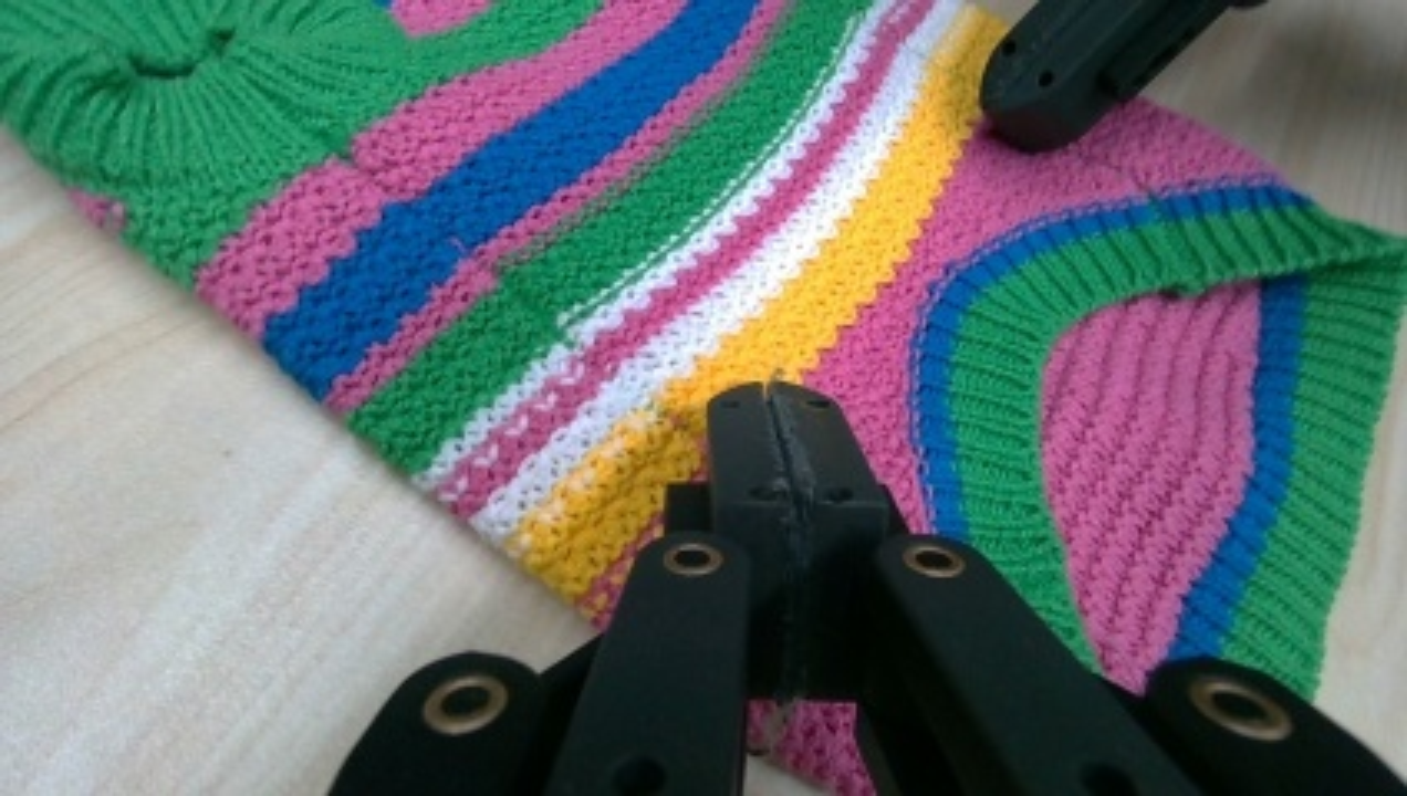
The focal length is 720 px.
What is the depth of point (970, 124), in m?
0.16
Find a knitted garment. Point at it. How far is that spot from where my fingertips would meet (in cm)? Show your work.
Where the fingertips would meet: at (765, 446), depth ≈ 11.4 cm
Knitted garment: at (549, 213), depth ≈ 13.0 cm
Ahead = object depth − fingertip depth = 13.0 − 11.4 = 1.6 cm
Right of the fingertips ≈ -3.7 cm
Down from the fingertips ≈ -4.1 cm
Total distance = √(ahead² + right² + down²) = √(1.6² + (-3.7)² + (-4.1)²) = 5.7 cm
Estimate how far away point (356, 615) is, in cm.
9.9
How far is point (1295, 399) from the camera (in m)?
0.14
